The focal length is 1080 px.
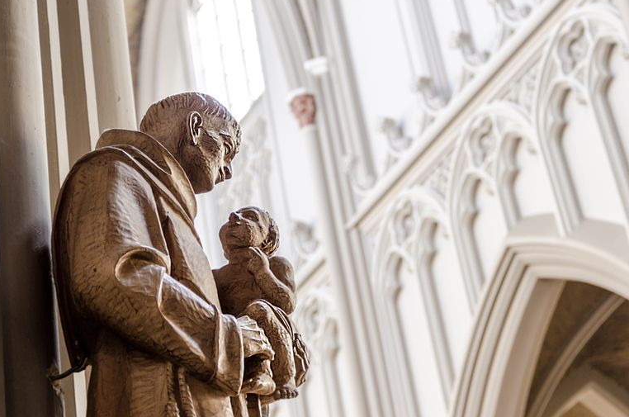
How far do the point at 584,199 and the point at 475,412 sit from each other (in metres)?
1.61

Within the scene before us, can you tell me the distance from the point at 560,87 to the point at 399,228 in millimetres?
1896

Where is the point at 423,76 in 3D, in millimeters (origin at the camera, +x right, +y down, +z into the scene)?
(760, -924, 7592)

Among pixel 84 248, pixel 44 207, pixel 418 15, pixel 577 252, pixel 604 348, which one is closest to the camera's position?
pixel 84 248

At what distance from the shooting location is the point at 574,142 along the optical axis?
6263mm

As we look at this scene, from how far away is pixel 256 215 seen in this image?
191 centimetres

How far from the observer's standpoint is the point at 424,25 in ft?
25.9

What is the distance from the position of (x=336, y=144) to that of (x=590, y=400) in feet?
10.7

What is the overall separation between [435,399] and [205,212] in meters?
5.05

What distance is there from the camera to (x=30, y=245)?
1.75 metres

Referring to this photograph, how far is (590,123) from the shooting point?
6.13 m

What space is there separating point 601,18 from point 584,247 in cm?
127

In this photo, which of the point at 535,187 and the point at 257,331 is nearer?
the point at 257,331

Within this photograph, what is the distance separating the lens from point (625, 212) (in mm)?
5764

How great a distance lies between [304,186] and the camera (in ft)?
31.6

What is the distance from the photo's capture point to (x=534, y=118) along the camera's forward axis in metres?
6.47

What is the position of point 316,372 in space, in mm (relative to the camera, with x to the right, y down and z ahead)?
(17, 1328, 8757)

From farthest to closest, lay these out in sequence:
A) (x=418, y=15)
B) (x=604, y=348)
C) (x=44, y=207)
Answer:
(x=604, y=348)
(x=418, y=15)
(x=44, y=207)

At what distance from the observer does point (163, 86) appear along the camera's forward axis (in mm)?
13199

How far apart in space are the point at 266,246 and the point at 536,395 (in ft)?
21.7

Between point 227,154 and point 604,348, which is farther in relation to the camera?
point 604,348

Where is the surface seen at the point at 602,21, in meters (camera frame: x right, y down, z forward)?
(1.60, -1.03, 6.00)

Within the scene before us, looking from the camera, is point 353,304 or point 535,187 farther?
point 353,304
